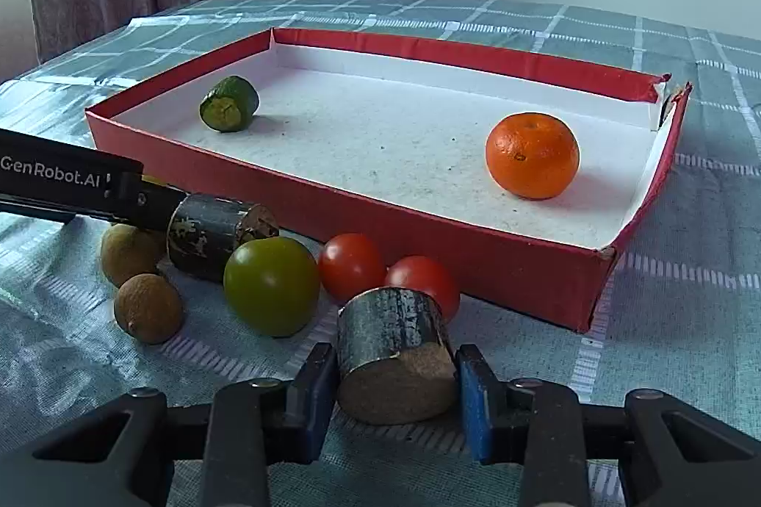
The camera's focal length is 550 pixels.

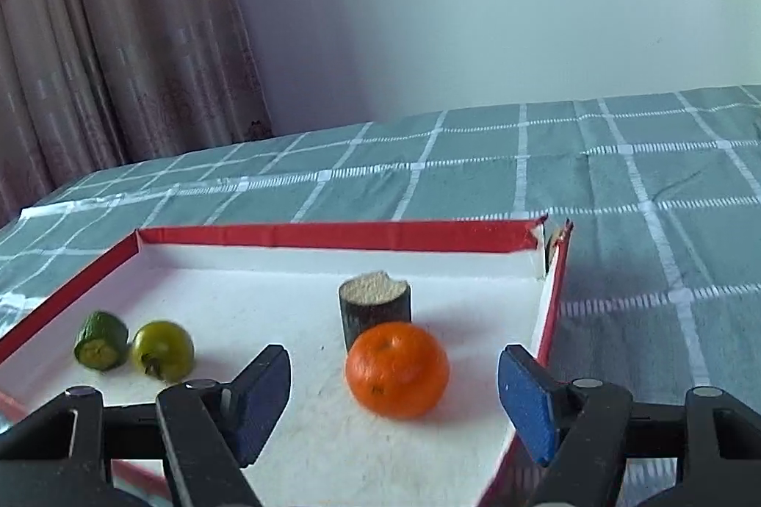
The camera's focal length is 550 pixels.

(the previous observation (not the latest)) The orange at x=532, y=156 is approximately 1.7 inches in width.
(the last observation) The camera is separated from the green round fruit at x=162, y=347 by 10.5 inches.
